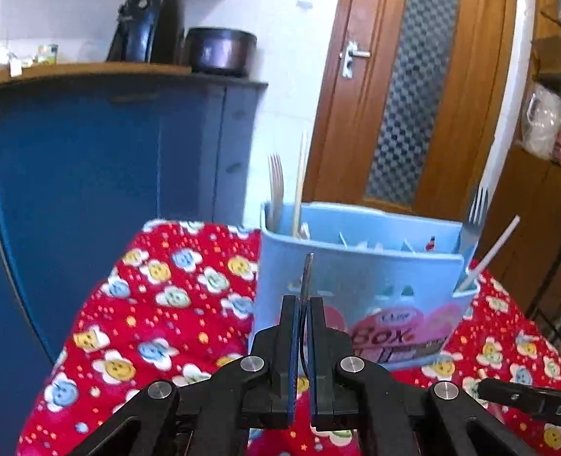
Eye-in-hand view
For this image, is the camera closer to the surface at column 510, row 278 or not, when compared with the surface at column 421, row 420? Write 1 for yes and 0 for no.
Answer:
0
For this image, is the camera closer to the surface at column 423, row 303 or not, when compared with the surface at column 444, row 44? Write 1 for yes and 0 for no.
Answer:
1
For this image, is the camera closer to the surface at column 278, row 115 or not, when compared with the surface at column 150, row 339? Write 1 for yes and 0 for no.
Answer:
0
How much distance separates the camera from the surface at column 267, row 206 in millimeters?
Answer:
217 mm
